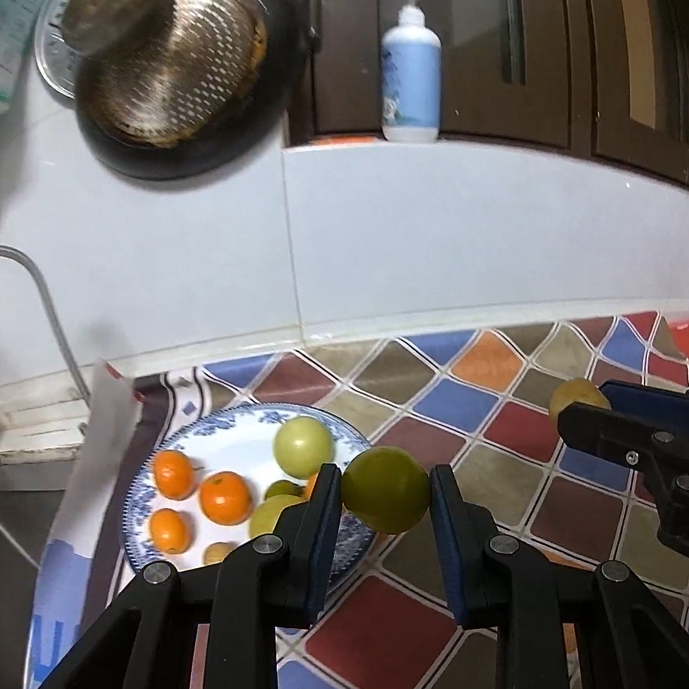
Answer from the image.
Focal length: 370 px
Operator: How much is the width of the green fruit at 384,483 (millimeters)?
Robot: Roughly 28 millimeters
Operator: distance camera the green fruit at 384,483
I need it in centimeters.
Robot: Roughly 10.6 centimeters
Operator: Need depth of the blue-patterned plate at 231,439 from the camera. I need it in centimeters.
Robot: Roughly 32.0 centimeters
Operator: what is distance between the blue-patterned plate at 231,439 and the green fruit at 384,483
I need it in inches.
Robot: Roughly 10.1 inches
